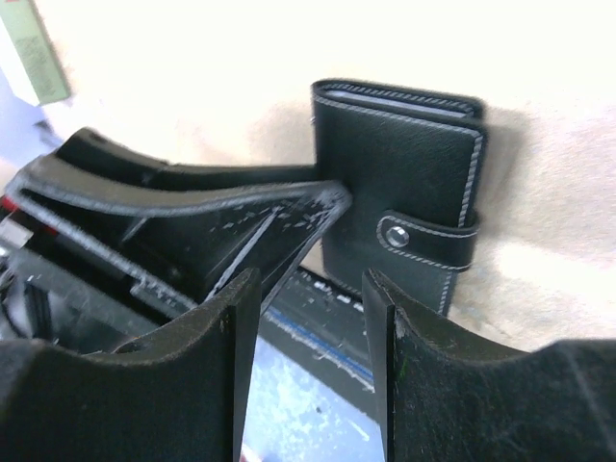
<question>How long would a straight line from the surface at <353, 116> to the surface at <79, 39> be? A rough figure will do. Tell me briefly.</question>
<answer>Around 12 inches.</answer>
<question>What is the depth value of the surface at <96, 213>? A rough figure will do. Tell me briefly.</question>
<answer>That's 5 inches.</answer>
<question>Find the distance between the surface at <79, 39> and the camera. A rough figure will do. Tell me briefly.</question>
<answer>13 inches or so.</answer>
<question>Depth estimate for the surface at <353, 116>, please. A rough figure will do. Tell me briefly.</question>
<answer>Close to 6 inches.</answer>
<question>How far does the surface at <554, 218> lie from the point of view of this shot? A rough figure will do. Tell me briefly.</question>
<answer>Somewhere near 5 inches.</answer>
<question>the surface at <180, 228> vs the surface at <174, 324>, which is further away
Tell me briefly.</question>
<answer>It's the surface at <180, 228>.</answer>
